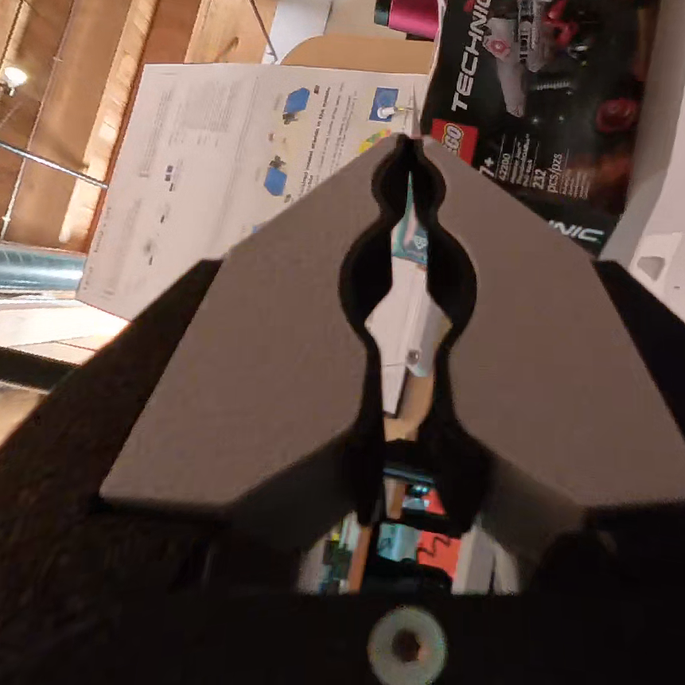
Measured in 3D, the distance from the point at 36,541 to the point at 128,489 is 0.9cm.
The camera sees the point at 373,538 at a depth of 209.7cm.
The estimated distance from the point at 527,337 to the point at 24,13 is 481.4cm.
